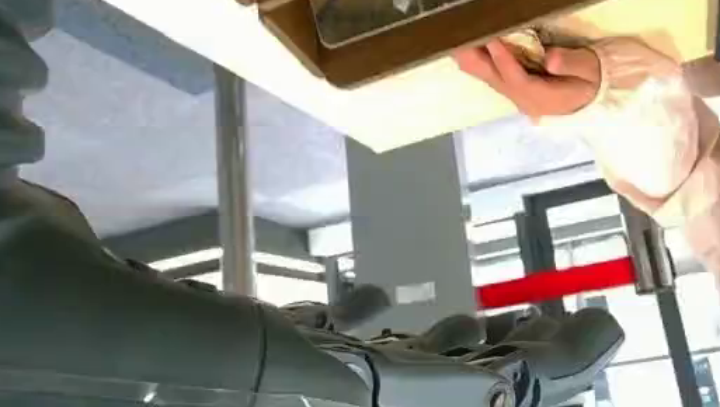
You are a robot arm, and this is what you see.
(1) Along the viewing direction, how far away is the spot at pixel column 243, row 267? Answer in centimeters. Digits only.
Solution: 143.6
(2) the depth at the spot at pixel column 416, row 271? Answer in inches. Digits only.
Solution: 40.1
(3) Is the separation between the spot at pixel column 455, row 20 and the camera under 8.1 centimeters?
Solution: No
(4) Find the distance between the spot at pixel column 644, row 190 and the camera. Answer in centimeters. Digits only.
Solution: 58.2
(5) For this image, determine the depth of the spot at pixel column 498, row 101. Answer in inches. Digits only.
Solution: 21.3
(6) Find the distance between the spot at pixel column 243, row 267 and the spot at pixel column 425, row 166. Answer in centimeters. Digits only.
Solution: 56.1
